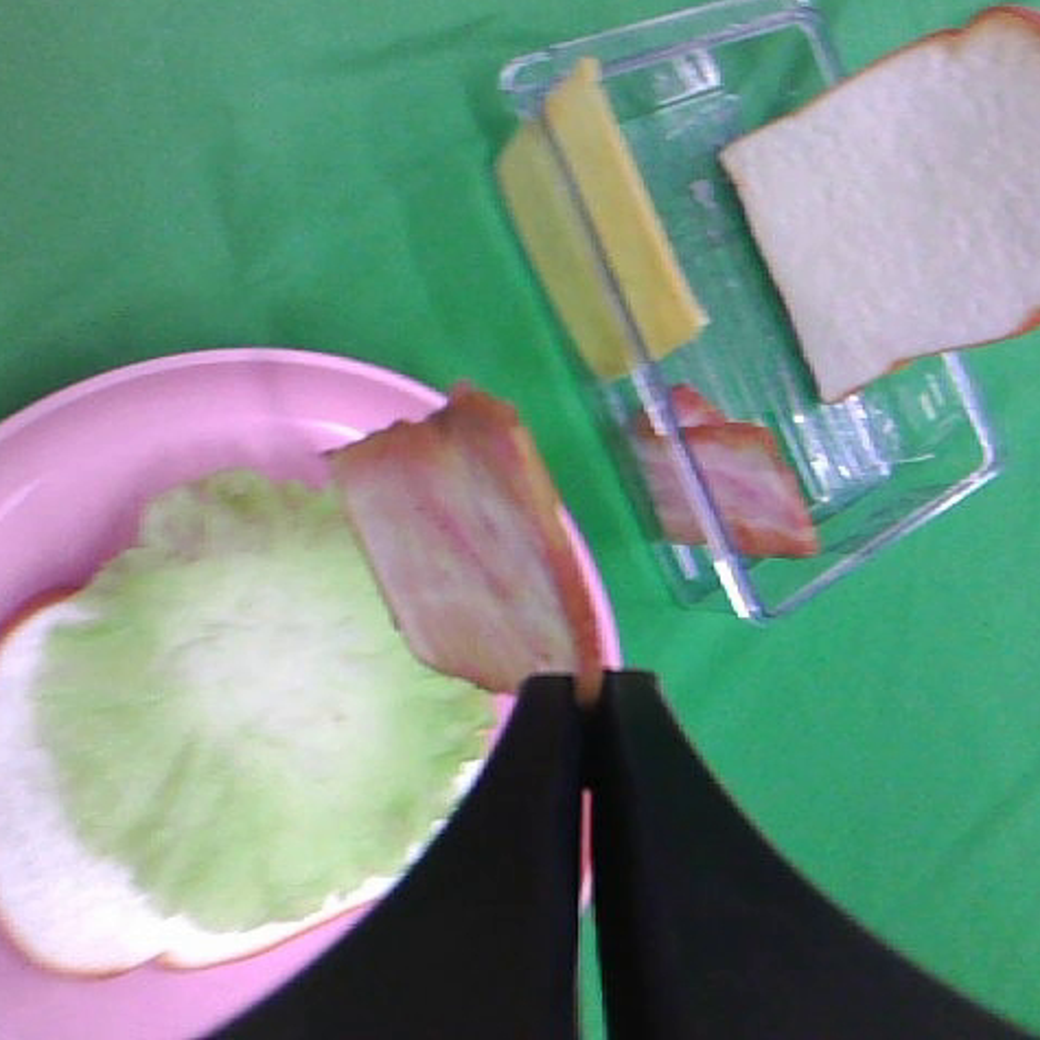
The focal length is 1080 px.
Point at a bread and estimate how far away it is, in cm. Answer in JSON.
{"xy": [946, 198], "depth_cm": 35.6}
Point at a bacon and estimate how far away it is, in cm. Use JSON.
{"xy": [752, 487], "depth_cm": 31.5}
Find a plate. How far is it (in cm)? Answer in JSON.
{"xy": [18, 520], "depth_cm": 27.8}
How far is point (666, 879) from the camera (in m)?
0.077
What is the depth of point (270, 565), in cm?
29.4
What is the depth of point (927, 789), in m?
0.426
